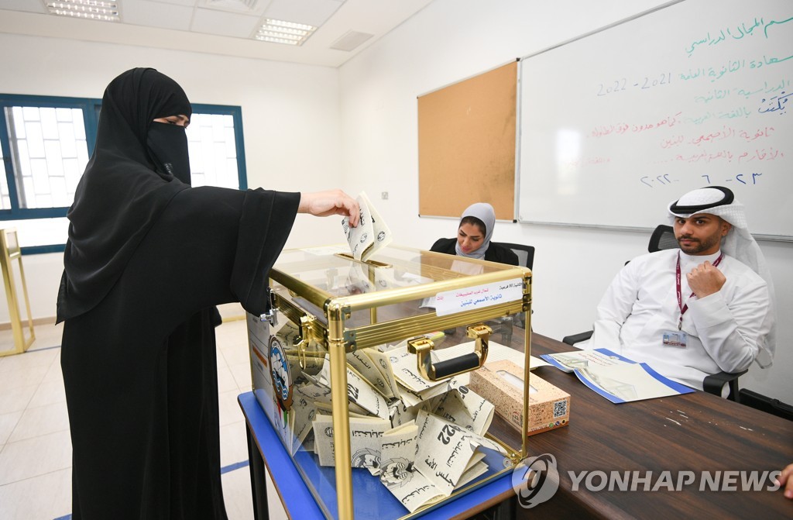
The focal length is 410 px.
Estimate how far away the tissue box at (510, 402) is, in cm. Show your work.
Edge pixels: (472, 371), (566, 425)
Actual size ≈ 24.6 cm
Size in pixels = √((566 - 472)² + (425 - 371)²) = 108 px
Distance from the camera = focal length × actual size / size in pixels = 410 × 24.6 / 108 = 93.4 cm
